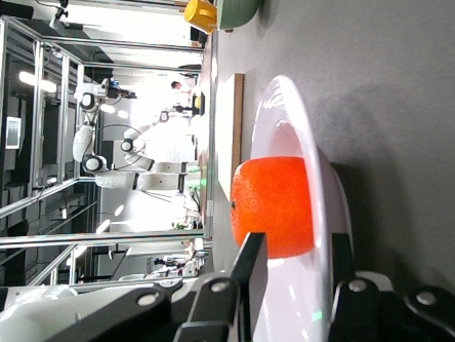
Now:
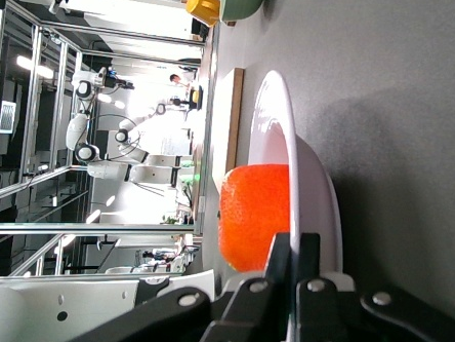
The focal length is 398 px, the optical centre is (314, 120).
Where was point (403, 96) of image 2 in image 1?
[384, 95]
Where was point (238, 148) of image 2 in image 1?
[242, 151]
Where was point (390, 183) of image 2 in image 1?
[377, 174]
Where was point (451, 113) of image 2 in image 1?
[422, 109]
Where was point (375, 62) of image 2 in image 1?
[360, 65]
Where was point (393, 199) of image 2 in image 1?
[380, 188]
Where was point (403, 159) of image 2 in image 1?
[386, 152]
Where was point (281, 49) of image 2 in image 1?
[277, 54]
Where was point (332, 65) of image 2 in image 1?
[323, 68]
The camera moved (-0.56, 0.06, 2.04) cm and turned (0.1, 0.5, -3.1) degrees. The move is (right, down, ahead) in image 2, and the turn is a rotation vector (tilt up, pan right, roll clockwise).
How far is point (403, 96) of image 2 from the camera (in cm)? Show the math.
In image 1: (384, 95)
Lens distortion: small
Corrected for the turn = (384, 95) rotated by (-0.1, -0.5, 3.1) degrees = (382, 99)
Parallax in x = 382 - 403 = -21 px
Pixels from centre = 382 - 314 = 68 px
Depth = (focal length · move right - pixels from centre · move ahead) / parallax = (398 · (-0.56) - 68 · 2.04) / (-21) = (-222.88 - 138.72) / (-21) = -361.6 / (-21) = 17.2 cm
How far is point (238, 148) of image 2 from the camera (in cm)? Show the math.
In image 1: (242, 151)
Lens distortion: small
Corrected for the turn = (242, 151) rotated by (-0.1, -0.5, 3.1) degrees = (237, 148)
Parallax in x = 237 - 238 = -1 px, too small to triangulate
Depth ≈ 67.4 cm
